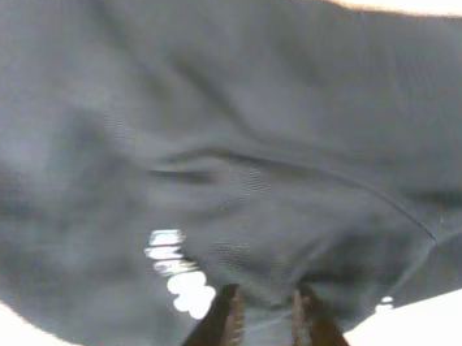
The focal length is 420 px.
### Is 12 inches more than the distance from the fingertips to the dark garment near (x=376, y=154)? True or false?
True.

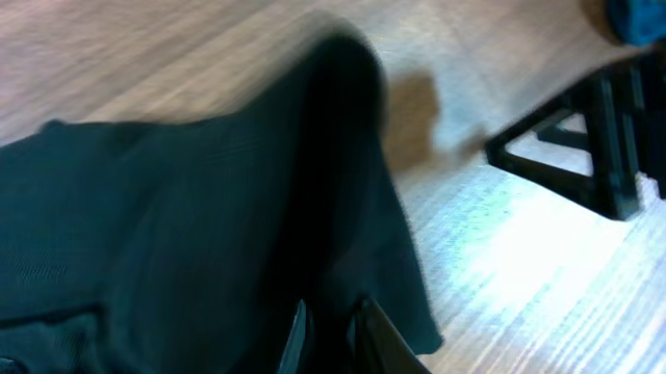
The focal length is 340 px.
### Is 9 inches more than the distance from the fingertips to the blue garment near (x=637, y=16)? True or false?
False.

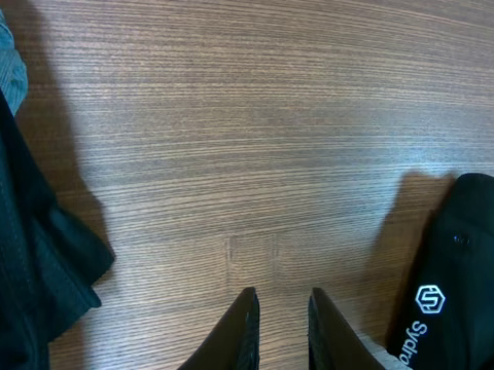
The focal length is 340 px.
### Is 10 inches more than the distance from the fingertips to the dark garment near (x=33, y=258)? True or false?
True.

